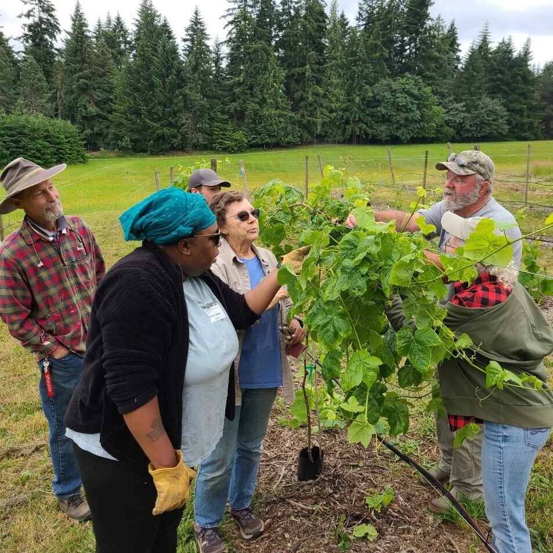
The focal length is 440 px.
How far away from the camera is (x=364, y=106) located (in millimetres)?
47000

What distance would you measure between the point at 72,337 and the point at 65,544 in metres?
1.26

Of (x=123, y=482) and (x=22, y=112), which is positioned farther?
(x=22, y=112)

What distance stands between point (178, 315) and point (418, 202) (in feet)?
4.15

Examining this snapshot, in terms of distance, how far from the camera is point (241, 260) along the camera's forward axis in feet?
8.09

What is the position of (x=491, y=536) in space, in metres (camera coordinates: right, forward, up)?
(1.20, 2.46, -1.45)

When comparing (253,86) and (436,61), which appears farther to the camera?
(436,61)

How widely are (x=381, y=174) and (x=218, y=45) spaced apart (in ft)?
103

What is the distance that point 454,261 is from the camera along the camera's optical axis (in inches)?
60.7

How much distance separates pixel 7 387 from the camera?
4.63 meters

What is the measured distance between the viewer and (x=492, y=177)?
3.01 m

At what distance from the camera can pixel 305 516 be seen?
8.96 feet

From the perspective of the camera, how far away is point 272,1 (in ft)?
160

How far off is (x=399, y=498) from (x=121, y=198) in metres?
19.3

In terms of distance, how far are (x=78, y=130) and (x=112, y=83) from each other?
33.4ft

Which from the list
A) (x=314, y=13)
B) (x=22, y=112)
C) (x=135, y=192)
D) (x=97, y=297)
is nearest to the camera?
(x=97, y=297)

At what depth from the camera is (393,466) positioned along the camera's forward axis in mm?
3176

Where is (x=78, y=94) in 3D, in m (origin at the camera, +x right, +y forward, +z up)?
(-19.73, 43.97, 18.11)

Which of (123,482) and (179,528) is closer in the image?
(123,482)

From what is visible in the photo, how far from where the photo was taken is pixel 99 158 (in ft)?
126

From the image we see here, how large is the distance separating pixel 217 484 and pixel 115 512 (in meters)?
0.89

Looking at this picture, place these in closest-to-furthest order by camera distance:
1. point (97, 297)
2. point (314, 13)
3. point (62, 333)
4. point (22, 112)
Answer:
point (97, 297), point (62, 333), point (22, 112), point (314, 13)

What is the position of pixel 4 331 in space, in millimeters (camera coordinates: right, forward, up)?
(-3739, 6078, -757)
